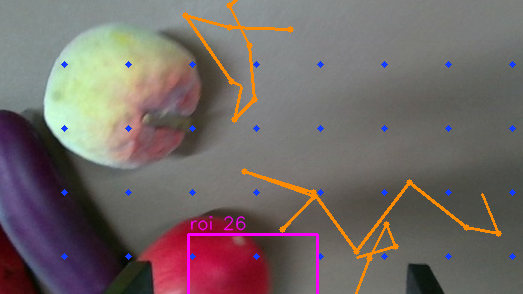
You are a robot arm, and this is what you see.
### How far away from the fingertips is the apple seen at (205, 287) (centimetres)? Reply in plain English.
Straight-line range from the fingertips to the apple seen at (205, 287): 7.9 centimeters.

